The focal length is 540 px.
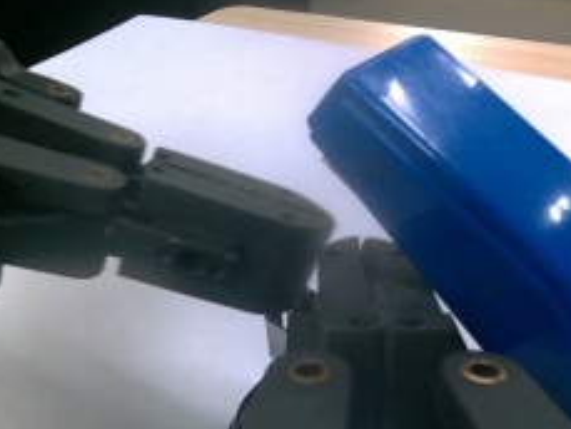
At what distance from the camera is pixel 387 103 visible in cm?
7.8

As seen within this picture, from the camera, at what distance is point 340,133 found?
3.22 inches

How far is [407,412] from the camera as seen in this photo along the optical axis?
7.5 cm

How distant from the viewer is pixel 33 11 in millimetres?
753

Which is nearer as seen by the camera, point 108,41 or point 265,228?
point 265,228

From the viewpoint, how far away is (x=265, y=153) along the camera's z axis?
0.266 metres

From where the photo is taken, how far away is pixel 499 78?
0.292 meters

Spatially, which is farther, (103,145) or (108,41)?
(108,41)

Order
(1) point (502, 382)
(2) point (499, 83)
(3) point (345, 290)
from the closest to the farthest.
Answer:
(1) point (502, 382) < (3) point (345, 290) < (2) point (499, 83)

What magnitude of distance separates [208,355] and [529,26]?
1.353 m

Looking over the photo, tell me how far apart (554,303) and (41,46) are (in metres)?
0.838

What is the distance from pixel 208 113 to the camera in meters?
0.309

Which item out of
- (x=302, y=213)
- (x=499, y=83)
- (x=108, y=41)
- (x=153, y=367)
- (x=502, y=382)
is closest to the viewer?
(x=502, y=382)

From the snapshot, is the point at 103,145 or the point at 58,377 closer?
the point at 103,145

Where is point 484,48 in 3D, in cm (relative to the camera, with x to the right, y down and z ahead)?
(13.9, -11.5, 37.7)

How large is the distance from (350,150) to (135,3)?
0.860m

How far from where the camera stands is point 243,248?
107 millimetres

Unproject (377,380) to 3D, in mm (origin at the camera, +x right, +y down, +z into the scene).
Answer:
(13, 24, 76)

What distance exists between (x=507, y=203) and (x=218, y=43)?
0.351 meters

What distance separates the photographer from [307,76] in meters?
0.328

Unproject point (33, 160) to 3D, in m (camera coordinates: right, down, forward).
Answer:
(-0.043, -0.009, 0.095)

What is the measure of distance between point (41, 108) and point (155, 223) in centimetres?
3.5
